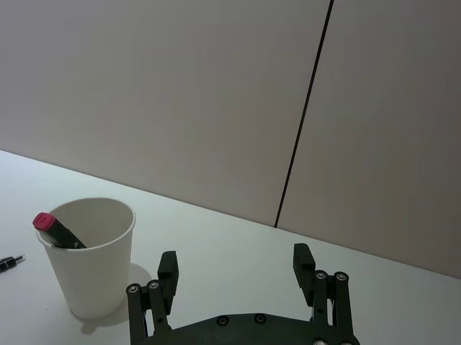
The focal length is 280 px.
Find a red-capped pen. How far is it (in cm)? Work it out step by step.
Location: (54, 228)
Edge pixels: (50, 243), (65, 227)
Apparent span = sqrt((65 - 50)^2 + (243 - 227)^2) = 22 px
Actual span ≈ 2.3 cm
Depth = focal length * actual span / apparent span = 280 * 2.3 / 22 = 29.3 cm
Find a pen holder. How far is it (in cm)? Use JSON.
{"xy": [90, 266], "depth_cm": 31.6}
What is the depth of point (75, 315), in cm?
36.9
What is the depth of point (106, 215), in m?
0.370
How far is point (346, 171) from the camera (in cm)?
50.9
